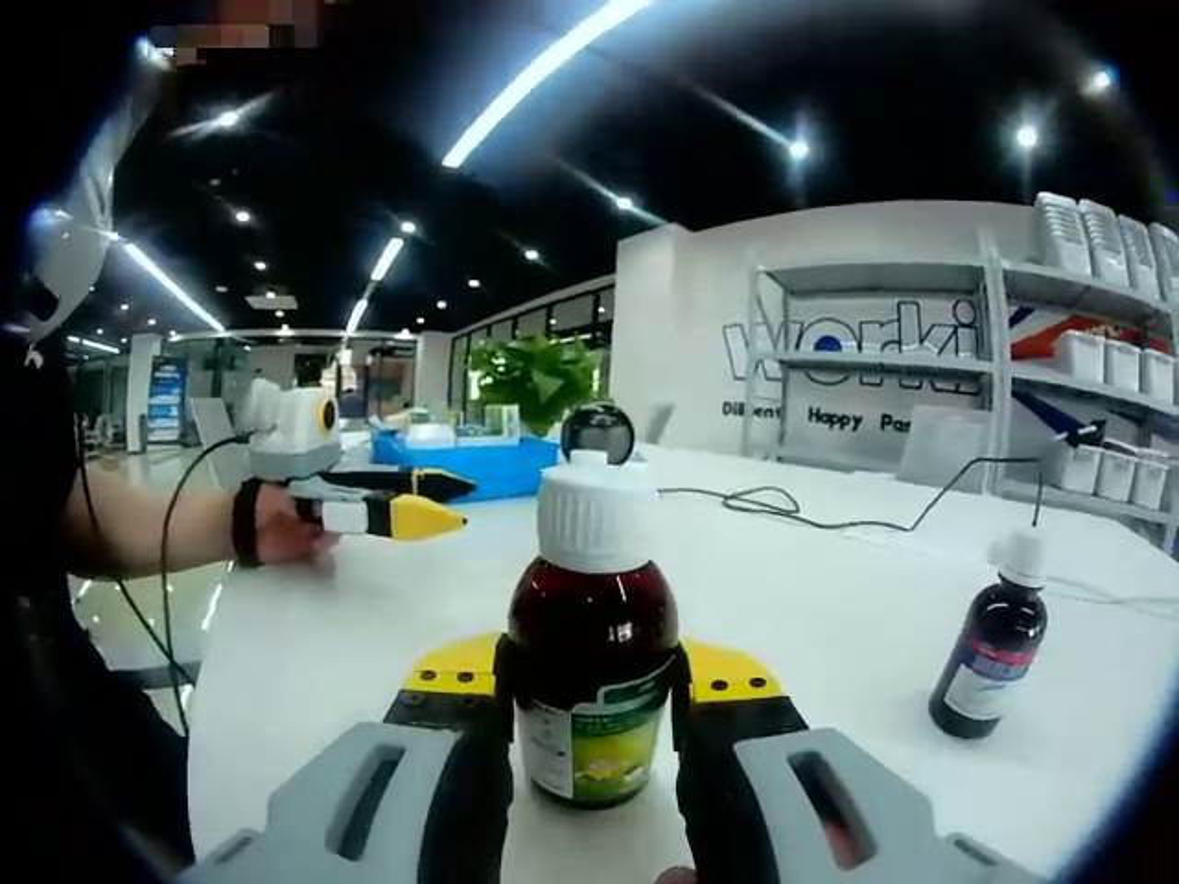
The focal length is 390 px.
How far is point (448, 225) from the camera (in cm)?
332.3
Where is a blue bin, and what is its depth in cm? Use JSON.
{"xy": [505, 470], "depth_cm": 52.6}
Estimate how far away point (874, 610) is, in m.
0.224
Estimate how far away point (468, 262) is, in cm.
431.0
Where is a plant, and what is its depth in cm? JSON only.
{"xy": [542, 376], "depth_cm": 78.1}
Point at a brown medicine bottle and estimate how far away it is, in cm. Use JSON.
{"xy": [592, 621], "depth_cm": 8.3}
